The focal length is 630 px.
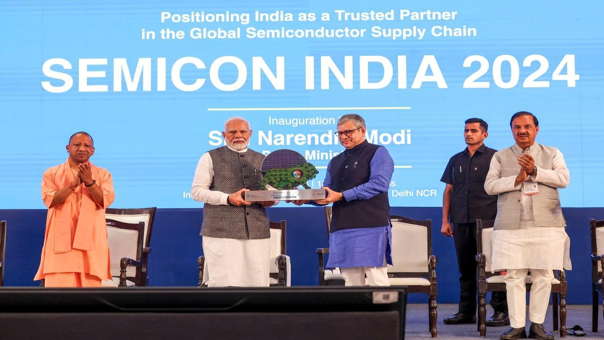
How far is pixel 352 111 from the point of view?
5043mm

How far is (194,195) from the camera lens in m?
3.22

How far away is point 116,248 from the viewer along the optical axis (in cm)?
426

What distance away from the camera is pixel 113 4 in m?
5.19

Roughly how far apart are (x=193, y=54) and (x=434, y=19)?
1981mm

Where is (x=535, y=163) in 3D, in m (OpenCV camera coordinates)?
(1.33, -0.04, 3.57)

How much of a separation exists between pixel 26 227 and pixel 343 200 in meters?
3.11

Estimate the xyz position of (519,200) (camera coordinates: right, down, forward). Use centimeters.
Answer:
(123, 17, 353)

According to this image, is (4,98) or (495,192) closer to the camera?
(495,192)

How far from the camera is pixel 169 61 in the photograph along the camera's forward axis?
512cm

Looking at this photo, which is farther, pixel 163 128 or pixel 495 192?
pixel 163 128

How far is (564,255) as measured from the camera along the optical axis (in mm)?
3584

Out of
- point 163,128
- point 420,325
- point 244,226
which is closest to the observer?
point 244,226

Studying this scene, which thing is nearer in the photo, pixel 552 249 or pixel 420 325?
pixel 552 249

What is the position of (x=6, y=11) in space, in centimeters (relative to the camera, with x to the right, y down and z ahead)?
(-245, -132, 519)

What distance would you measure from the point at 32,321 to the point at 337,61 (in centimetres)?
454

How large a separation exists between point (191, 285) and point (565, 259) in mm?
3095

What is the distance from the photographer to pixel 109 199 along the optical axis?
11.3 feet

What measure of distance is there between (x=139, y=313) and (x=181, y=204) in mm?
4467

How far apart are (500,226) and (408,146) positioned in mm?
1514

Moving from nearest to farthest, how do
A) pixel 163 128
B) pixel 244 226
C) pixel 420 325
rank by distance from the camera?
pixel 244 226 → pixel 420 325 → pixel 163 128

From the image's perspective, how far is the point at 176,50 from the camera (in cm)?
512

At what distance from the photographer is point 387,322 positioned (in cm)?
72
